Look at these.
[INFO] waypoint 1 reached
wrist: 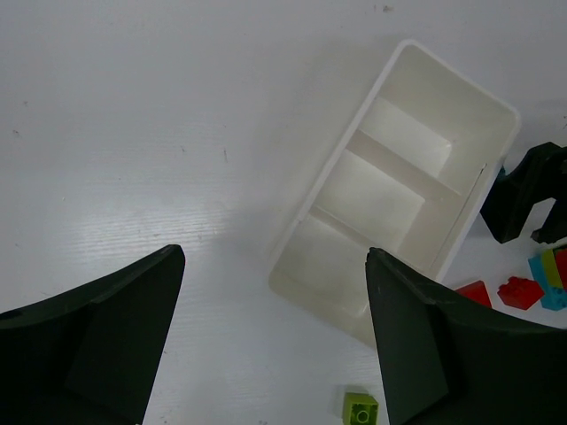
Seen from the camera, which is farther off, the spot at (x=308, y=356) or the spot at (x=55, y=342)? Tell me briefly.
The farther one is the spot at (x=308, y=356).
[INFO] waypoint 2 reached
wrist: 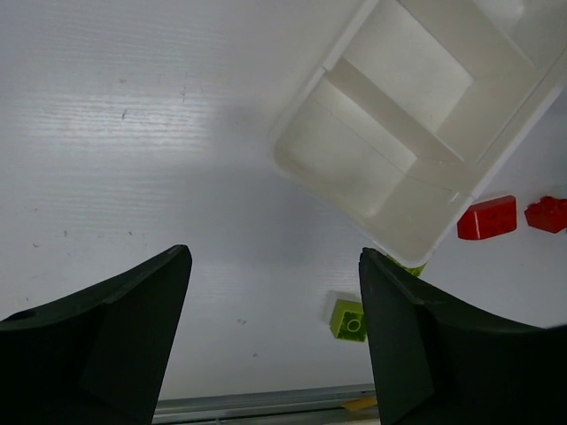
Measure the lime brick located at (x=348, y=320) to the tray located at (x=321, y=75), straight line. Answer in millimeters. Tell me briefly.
The distance is about 228 mm.
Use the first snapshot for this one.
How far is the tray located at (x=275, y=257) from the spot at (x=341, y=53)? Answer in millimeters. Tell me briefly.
Straight line: 249 mm.
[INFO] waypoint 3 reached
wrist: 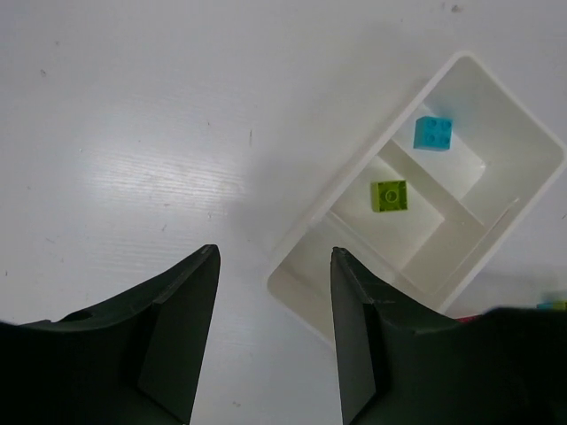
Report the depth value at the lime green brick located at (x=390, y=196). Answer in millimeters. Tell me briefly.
363 mm or so.
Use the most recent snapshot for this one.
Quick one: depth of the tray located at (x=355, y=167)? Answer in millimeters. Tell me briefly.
The camera is 286 mm from the tray located at (x=355, y=167).
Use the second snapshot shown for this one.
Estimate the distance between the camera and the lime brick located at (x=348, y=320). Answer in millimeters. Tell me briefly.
Approximately 336 mm.
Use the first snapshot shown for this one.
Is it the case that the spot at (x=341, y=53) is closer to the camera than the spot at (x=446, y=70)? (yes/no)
no
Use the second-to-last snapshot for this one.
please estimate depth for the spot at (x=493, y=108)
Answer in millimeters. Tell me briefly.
Close to 276 mm.
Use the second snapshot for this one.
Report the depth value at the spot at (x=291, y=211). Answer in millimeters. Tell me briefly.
It's 319 mm away.
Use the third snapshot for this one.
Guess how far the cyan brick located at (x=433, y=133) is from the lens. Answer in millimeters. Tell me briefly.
That's 360 mm.
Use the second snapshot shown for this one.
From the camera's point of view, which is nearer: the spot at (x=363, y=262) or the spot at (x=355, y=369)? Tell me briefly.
The spot at (x=363, y=262), by the look of it.
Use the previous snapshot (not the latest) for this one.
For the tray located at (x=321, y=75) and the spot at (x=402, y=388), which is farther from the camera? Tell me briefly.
the tray located at (x=321, y=75)
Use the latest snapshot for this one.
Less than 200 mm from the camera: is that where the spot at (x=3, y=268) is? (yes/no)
no
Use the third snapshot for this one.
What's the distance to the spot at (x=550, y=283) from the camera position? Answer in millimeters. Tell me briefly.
Close to 410 mm.
